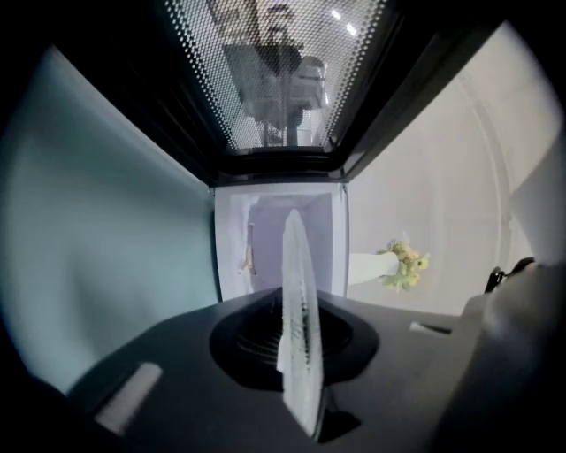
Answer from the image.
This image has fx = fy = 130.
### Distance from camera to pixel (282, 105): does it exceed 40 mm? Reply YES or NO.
YES

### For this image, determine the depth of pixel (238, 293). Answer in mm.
224 mm

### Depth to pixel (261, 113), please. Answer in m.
0.10 m

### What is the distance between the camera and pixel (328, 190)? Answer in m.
0.22 m

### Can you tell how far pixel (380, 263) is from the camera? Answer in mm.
341 mm

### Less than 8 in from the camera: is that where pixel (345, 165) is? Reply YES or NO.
YES

